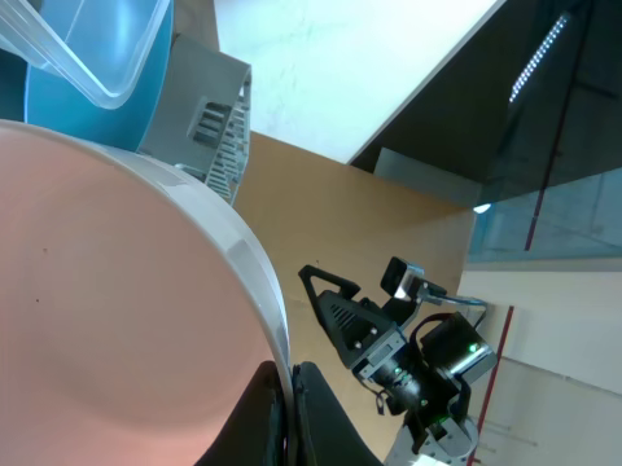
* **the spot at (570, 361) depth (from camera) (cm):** 271.8
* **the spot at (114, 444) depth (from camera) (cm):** 13.3
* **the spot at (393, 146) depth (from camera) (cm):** 107.9
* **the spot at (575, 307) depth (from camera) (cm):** 242.4
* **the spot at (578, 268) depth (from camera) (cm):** 218.9
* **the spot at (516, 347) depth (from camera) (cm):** 317.4
